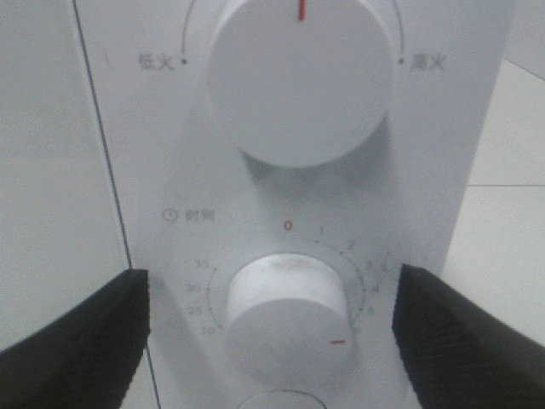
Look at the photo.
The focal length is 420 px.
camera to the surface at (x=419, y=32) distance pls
9.3 centimeters.

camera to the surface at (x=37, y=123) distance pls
10.4 centimeters.

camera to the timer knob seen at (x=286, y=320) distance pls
11.4 centimeters.

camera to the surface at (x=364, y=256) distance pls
12.3 centimeters.

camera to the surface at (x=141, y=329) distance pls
11.1 centimeters.

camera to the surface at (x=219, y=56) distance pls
7.9 centimeters.

